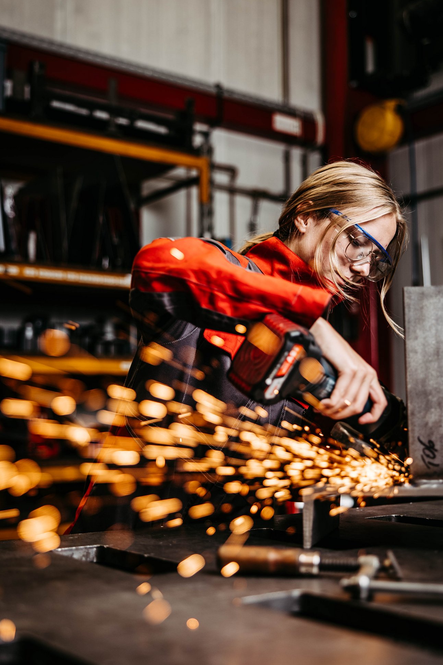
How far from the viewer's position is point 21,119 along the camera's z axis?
2.79m

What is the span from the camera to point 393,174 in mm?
4431

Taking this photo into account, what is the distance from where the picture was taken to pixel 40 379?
9.83 feet

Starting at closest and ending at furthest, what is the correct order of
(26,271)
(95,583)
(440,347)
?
(95,583)
(440,347)
(26,271)

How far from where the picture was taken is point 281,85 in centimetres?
446

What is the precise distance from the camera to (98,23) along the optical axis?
3689 millimetres

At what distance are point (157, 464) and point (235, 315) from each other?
510mm

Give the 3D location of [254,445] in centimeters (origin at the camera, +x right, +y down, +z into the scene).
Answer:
(8, 26, 159)

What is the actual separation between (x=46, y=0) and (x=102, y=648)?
11.8ft

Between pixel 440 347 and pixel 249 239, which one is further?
pixel 249 239

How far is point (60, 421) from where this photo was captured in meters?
3.10

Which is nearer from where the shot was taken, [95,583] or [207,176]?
[95,583]

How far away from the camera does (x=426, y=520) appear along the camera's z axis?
1.45 metres

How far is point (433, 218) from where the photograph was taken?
13.6 ft

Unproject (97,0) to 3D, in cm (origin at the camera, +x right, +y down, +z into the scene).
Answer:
(-67, -181, 369)

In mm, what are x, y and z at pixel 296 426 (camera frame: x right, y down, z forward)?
(184, 231, 1682)

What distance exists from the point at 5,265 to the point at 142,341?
52.5 inches

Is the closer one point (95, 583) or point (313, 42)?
point (95, 583)

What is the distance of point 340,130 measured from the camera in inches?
172

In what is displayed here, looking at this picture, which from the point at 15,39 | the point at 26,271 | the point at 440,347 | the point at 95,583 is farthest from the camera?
the point at 15,39

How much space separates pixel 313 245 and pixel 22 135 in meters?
1.70

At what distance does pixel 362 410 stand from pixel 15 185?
2.64 metres

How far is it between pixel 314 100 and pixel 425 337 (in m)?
3.87
